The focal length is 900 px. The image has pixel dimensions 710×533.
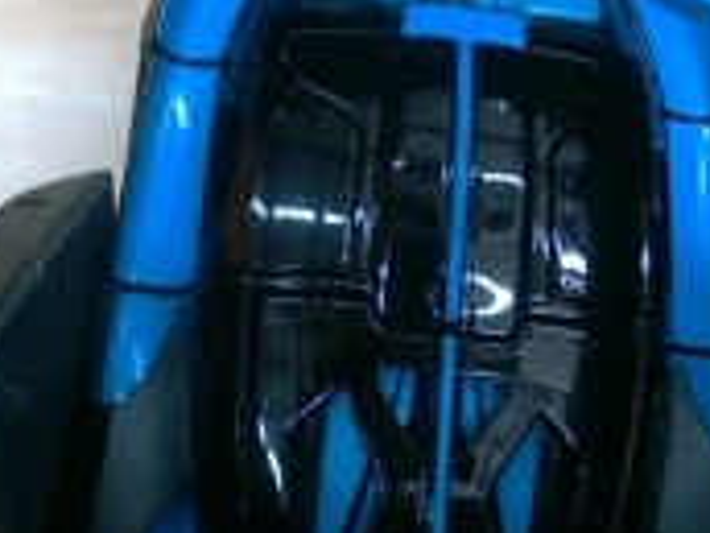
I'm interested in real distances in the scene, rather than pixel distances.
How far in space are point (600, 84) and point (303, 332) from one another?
0.037 meters

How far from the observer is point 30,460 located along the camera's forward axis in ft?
0.233

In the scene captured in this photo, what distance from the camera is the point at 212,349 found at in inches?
3.18

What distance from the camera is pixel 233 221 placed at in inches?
3.26

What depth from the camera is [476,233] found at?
3.23 inches

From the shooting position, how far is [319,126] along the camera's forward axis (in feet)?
0.277

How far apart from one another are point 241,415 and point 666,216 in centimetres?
4.3

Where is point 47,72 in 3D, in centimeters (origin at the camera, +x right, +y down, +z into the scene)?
(-5.7, -3.6, 16.2)

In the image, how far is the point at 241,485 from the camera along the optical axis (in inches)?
3.11

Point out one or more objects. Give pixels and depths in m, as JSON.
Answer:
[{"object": "blue toy car", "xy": [443, 212], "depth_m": 0.082}]

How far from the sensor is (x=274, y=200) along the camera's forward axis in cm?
8.3

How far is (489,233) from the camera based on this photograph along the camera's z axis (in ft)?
0.270

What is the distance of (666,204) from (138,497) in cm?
5.4

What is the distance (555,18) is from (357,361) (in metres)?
0.039

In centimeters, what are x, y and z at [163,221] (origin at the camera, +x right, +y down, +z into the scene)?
(-1.8, -0.4, 8.2)
